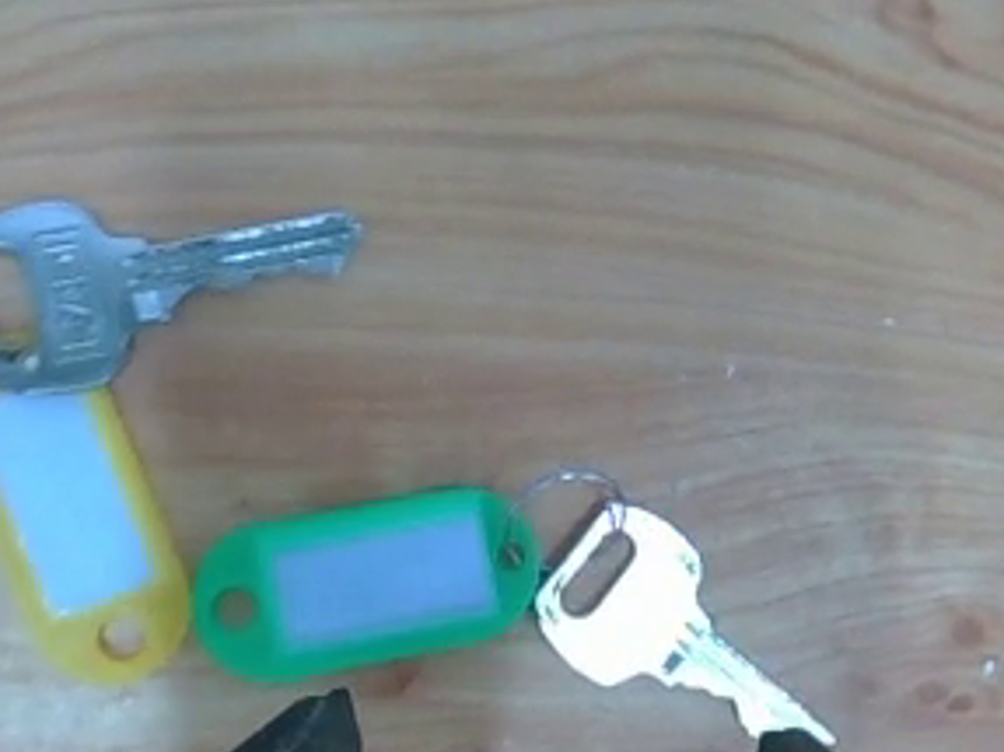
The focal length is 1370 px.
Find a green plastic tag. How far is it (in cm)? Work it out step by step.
Position in the image: (309, 596)
Endpoints: (196, 616), (536, 553)
Apparent size = sqrt((536 - 196)^2 + (616 - 553)^2) = 346 px
Real size: about 4.8 cm
Depth = focal length * real size / apparent size = 1370 * 4.8 / 346 = 19.0 cm
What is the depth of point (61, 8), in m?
0.177
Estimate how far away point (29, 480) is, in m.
0.182
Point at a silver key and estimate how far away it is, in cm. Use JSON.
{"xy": [645, 631], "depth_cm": 20.3}
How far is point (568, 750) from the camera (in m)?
0.204
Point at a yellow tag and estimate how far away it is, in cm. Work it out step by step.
Position in the image: (47, 459)
Endpoints: (19, 396), (136, 677)
Apparent size = sqrt((136 - 19)^2 + (677 - 396)^2) = 304 px
Real size: about 4.1 cm
Depth = focal length * real size / apparent size = 1370 * 4.1 / 304 = 18.5 cm
